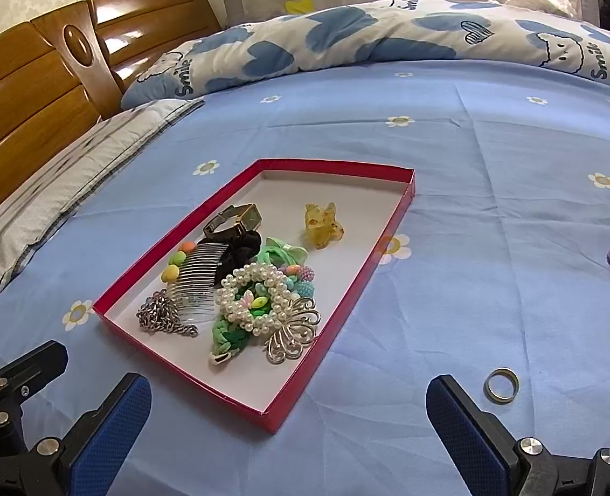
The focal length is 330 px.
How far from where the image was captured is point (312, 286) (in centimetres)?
25.8

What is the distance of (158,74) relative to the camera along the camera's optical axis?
0.894m

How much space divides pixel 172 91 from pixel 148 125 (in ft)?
0.802

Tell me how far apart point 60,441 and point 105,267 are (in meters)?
0.355

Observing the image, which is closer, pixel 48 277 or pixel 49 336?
pixel 49 336

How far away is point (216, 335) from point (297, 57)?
86.7 centimetres

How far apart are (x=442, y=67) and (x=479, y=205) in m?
0.612

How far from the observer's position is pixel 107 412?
0.074 metres

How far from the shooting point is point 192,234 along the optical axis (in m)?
0.357

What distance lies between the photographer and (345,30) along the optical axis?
2.599 feet

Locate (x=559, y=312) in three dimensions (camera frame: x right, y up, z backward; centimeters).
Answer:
(19.9, -4.3, -19.8)

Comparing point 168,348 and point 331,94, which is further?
point 331,94

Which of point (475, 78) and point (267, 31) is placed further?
point (267, 31)

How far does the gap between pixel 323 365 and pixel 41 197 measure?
0.640 meters

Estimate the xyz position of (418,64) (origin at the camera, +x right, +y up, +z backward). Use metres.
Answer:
(0.303, 0.489, -0.746)

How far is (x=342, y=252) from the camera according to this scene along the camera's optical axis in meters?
0.295

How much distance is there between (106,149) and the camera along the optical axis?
634 mm

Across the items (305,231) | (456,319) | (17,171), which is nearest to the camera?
(456,319)

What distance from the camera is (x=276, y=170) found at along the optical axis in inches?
17.06

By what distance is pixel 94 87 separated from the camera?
2.979 ft

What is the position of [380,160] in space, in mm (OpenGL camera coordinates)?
(98, 114, -415)

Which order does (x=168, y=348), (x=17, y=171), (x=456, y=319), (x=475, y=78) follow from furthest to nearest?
(x=17, y=171), (x=475, y=78), (x=168, y=348), (x=456, y=319)

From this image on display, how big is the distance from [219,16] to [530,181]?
182.4 cm
